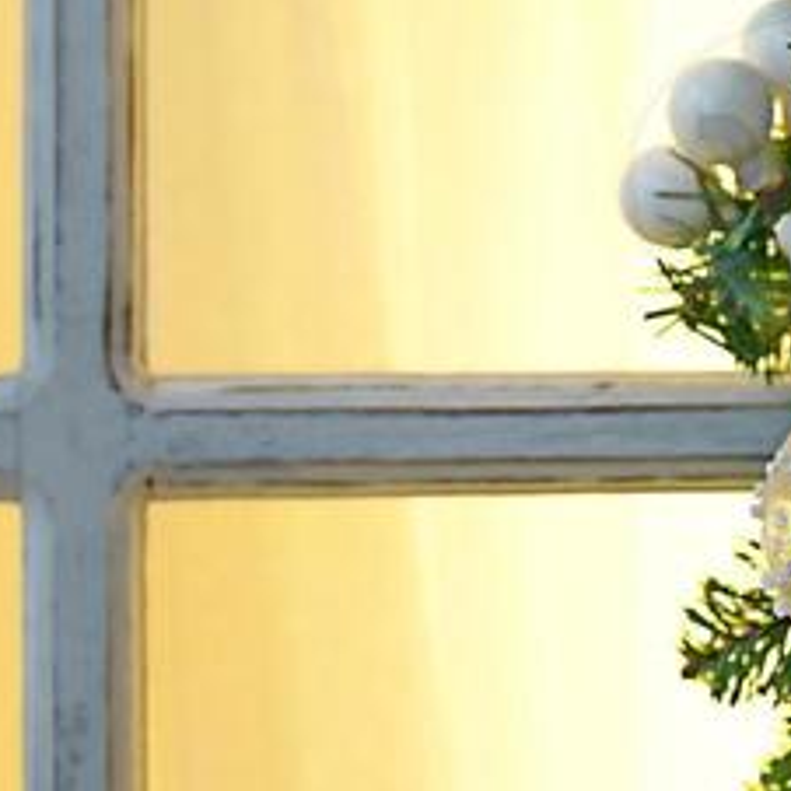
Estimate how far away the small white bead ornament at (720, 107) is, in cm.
85.9
